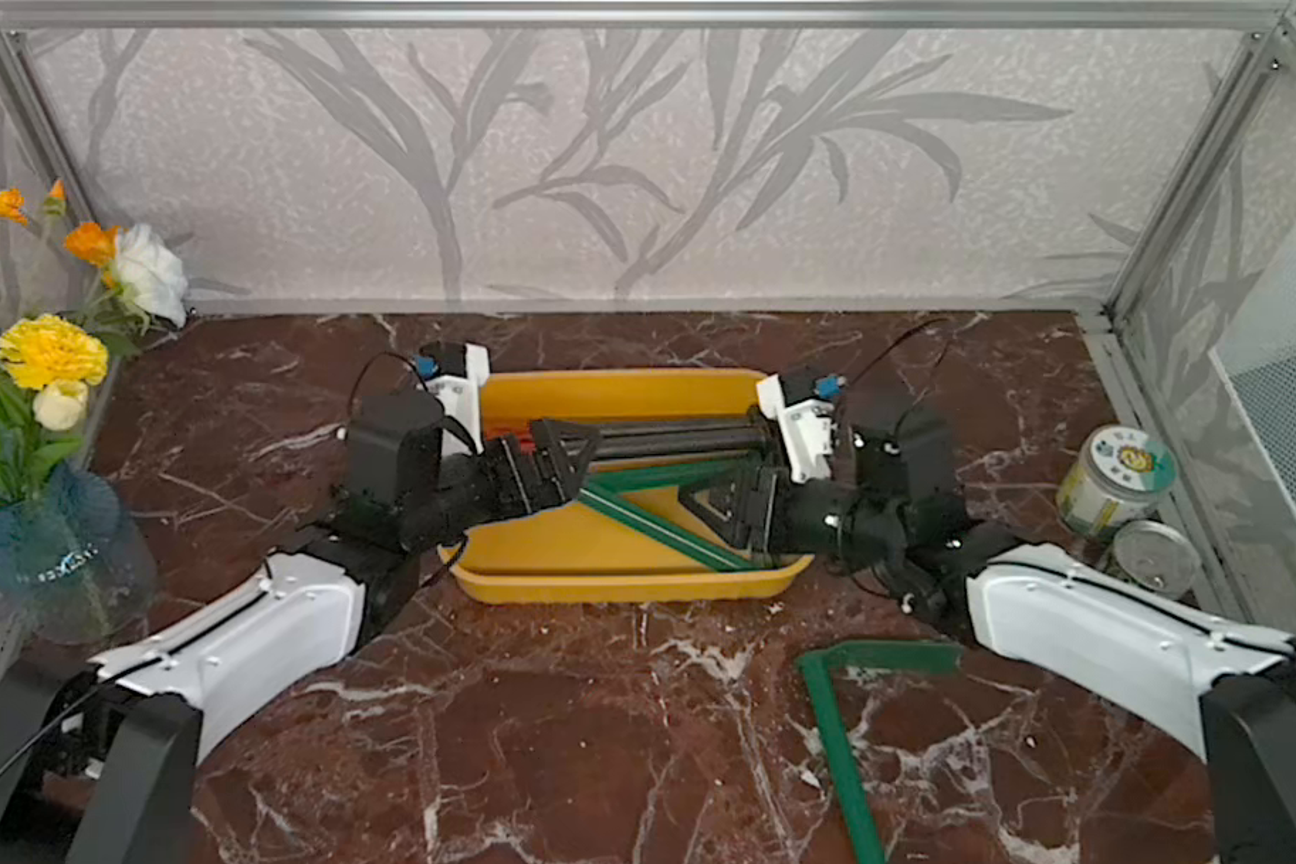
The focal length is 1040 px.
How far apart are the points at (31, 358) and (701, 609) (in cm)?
60.8
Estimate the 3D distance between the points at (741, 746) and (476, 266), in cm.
62.7
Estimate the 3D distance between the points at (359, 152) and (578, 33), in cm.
27.1
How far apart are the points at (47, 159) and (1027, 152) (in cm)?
102.6
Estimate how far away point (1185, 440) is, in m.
1.165
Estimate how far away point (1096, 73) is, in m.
1.046
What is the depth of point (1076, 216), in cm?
118.8
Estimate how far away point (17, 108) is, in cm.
102.1
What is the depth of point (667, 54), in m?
1.029
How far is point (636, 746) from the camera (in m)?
0.903
